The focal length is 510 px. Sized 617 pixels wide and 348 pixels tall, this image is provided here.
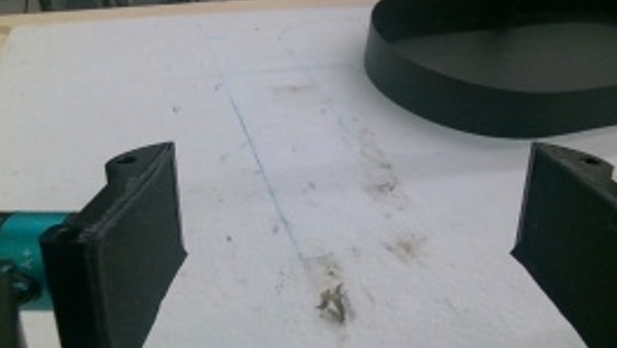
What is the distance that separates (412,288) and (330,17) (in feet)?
0.88

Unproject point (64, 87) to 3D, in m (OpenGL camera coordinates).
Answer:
(-0.145, 0.051, -0.299)

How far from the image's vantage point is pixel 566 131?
28.8cm

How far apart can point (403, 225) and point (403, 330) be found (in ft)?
0.18

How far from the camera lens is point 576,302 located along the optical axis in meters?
0.09

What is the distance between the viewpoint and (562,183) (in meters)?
0.10

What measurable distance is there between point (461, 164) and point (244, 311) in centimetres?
14.0

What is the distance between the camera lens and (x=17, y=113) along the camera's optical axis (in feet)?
0.91

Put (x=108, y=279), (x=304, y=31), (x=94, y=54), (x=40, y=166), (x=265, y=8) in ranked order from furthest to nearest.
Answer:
1. (x=265, y=8)
2. (x=304, y=31)
3. (x=94, y=54)
4. (x=40, y=166)
5. (x=108, y=279)

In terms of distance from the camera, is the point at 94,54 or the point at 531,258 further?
the point at 94,54

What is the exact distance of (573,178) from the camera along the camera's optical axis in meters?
0.09

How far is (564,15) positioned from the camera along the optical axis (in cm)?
42.7

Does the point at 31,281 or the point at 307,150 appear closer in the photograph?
the point at 31,281

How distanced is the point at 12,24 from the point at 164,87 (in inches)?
6.98

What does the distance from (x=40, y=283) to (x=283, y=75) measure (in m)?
0.26

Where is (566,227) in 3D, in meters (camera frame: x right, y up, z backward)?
(0.048, -0.010, -0.095)

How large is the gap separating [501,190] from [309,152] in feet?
0.32

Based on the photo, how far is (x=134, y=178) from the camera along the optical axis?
88 millimetres

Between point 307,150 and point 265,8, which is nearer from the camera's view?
point 307,150

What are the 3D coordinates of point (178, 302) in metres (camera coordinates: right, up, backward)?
(-0.048, -0.048, -0.188)

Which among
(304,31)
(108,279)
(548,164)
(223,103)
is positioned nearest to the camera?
(108,279)

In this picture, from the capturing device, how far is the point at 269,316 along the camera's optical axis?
18.5cm

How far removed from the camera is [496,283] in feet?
0.67
